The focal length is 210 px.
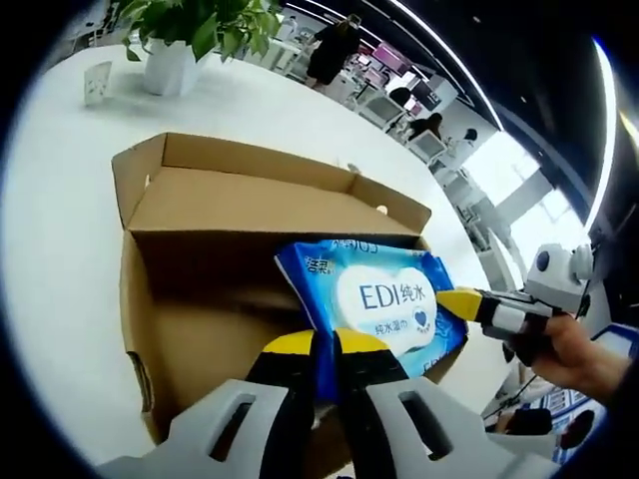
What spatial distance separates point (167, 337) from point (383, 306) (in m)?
0.175

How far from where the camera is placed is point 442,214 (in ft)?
2.381

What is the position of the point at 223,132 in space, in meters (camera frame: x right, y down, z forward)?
(-0.179, -0.181, 0.298)

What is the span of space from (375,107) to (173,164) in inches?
99.67

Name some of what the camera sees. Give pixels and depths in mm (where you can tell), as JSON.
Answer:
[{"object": "small card stand", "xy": [97, 81]}, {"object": "open brown cardboard shoe box", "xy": [201, 205], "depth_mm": 131}, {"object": "potted plant", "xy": [179, 39]}, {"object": "blue wipes pack", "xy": [383, 294], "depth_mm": 145}]

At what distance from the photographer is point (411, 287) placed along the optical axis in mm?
166

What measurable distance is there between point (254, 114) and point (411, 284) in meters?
0.445

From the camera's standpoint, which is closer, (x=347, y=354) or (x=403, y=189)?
(x=347, y=354)

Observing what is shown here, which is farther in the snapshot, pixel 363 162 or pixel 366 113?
pixel 366 113

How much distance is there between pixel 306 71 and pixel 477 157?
492.0 centimetres

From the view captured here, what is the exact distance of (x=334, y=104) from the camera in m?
0.794

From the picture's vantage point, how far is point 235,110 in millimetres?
357

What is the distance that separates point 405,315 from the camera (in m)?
0.145

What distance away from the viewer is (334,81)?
7.629 ft

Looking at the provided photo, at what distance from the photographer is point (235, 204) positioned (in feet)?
0.505

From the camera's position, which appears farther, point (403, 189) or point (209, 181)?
point (403, 189)

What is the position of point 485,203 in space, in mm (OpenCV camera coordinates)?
(3760, -817, 3939)

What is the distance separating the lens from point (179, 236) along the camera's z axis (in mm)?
100
